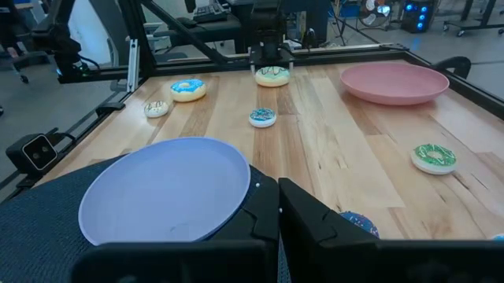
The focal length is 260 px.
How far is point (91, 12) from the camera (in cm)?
117.3
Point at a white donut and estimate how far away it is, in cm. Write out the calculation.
Position in the image: (272, 75)
Edge pixels: (255, 76), (289, 76)
Apparent span = 289 − 255 = 34 px
Real span ≈ 8.1 cm
Distance from the camera = focal length × real span ÷ apparent span = 260 × 8.1 ÷ 34 = 61.9 cm
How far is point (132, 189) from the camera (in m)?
0.327
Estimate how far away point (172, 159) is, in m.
0.371
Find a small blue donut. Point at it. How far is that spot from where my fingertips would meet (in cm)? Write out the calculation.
Where the fingertips would meet: at (276, 186), depth ≈ 10.9 cm
Small blue donut: at (190, 85), depth ≈ 58.2 cm
Forward = object depth − fingertip depth = 58.2 − 10.9 = 47.3 cm
Right of the fingertips ≈ -15.1 cm
Down from the fingertips ≈ -15.0 cm
Straight-line distance = √(forward² + right² + down²) = √(47.3² + (-15.1)² + (-15.0)²) = 51.9 cm
